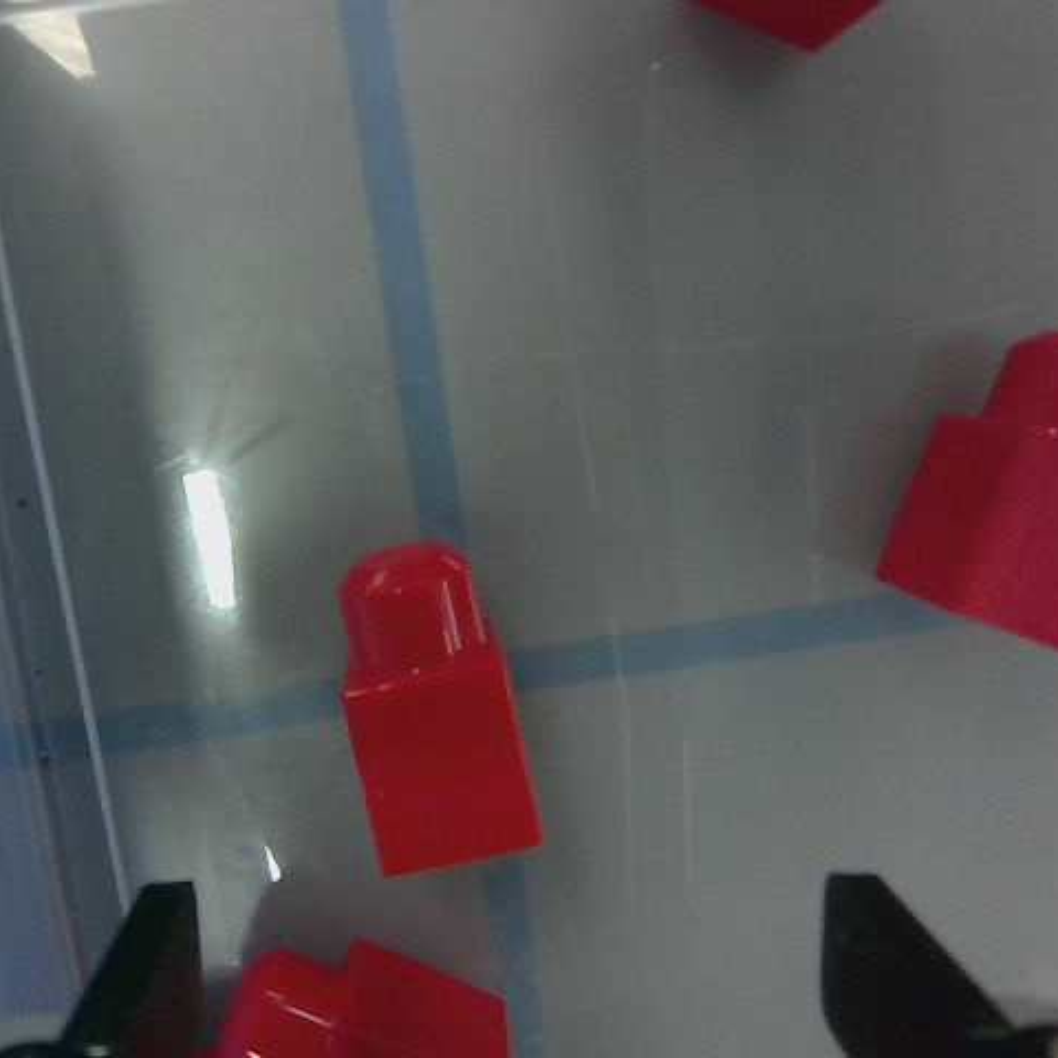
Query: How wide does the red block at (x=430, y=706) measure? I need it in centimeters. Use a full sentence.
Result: Edge to edge, the red block at (x=430, y=706) spans 3.0 centimeters.
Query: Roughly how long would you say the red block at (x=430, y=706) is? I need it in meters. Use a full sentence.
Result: The estimated length of the red block at (x=430, y=706) is 0.060 meters.
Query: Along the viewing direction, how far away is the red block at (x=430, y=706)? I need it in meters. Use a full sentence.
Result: Looking through the camera, the red block at (x=430, y=706) is about 0.185 meters away.
